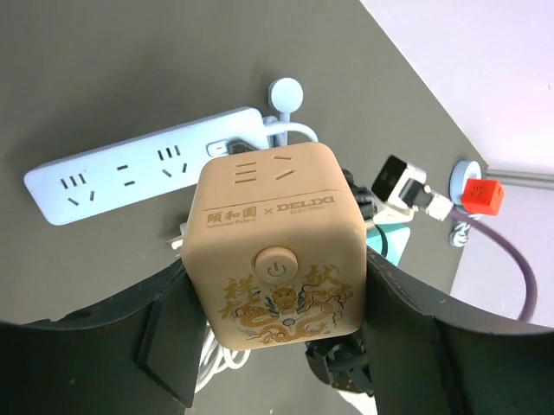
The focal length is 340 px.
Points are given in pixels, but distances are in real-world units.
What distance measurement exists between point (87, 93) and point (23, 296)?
0.547 ft

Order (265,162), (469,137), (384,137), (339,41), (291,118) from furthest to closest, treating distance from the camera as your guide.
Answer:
(469,137) → (384,137) → (339,41) → (291,118) → (265,162)

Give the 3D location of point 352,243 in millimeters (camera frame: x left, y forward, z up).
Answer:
(-21, 98, -10)

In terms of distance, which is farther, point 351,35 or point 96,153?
point 351,35

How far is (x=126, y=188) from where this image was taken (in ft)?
0.841

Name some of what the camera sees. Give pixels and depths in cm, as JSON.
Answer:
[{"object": "tan cube socket", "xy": [273, 234], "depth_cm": 9.6}]

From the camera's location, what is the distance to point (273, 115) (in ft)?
1.273

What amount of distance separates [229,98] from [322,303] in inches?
11.27

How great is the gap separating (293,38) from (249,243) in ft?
1.172

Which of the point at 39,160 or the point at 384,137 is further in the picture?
the point at 384,137

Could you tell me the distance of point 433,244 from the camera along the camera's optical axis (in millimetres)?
758

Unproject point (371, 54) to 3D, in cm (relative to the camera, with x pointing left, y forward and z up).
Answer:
(-13.1, 48.6, 22.3)

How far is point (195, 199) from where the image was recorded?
0.118 metres

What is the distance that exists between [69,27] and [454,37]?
46.8cm

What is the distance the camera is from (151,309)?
8.2 cm

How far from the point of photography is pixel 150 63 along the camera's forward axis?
11.42 inches

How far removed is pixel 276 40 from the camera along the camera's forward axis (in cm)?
37.2

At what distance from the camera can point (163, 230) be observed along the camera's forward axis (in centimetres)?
32.7
